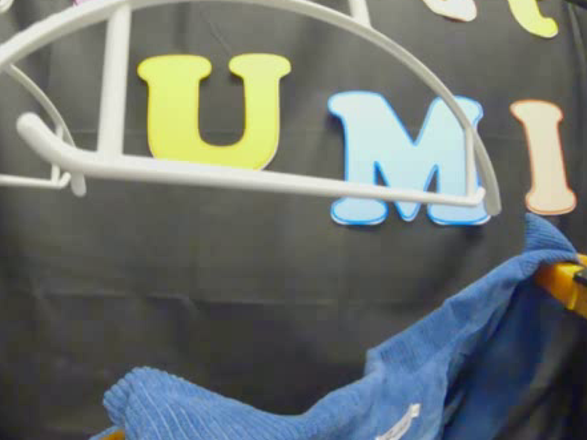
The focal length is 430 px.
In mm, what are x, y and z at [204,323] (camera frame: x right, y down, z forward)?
(-189, 265, 912)

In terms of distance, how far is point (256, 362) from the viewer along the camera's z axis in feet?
3.055

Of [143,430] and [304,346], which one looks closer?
[143,430]

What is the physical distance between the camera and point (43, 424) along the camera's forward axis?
0.846 meters

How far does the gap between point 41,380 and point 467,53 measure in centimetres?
145.0

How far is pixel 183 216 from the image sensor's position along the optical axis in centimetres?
89.3

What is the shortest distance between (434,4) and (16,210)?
124.2cm

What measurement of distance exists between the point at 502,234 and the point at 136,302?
0.927 m

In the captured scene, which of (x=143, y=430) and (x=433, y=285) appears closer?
(x=143, y=430)

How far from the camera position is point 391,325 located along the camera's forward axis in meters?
0.982

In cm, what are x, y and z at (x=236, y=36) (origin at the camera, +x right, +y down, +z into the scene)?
(-10.7, -48.7, 90.9)

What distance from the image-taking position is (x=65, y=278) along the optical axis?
2.784ft

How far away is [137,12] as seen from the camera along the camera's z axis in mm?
860

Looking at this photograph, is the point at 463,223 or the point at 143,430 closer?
the point at 143,430

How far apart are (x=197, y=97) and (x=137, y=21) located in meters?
0.269

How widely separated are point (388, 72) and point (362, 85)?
83 millimetres

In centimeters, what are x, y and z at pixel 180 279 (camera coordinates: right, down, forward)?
(-24.3, 15.1, 89.7)

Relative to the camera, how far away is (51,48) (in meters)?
0.809

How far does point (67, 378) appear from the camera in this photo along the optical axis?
33.64 inches

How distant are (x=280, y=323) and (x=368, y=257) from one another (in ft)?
0.853

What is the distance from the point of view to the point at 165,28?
0.877 meters
